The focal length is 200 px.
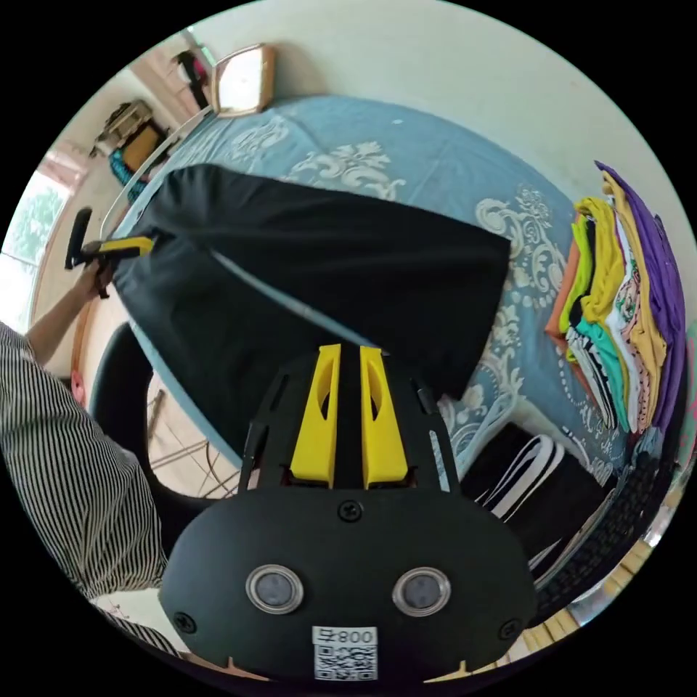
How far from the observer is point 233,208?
14.36 inches

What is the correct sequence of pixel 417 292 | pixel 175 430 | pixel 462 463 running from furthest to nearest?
pixel 175 430 > pixel 417 292 > pixel 462 463

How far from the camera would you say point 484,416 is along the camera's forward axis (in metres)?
0.296

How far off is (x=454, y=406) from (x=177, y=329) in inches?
22.45

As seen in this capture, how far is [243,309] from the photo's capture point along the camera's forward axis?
339 millimetres

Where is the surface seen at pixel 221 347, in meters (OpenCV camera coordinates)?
(-0.245, -0.014, 0.337)

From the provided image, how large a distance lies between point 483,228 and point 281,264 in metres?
0.411

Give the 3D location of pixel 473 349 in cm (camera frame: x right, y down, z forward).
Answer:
(20.1, -0.8, 30.4)

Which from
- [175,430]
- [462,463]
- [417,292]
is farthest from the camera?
[175,430]

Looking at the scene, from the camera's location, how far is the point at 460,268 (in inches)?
12.32

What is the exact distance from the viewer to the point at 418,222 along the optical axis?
32.7cm

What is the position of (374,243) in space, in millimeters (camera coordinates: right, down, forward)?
(40, -198, 331)

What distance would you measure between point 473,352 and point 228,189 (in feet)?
2.247

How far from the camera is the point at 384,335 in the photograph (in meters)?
0.318

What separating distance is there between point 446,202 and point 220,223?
1.678 ft

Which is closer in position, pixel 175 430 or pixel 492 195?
pixel 492 195

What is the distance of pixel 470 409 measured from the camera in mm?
299

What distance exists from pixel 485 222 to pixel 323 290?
14.39 inches

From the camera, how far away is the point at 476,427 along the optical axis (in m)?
0.296

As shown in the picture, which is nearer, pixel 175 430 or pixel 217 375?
pixel 217 375

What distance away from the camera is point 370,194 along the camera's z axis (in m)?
0.343

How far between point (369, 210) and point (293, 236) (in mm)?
157
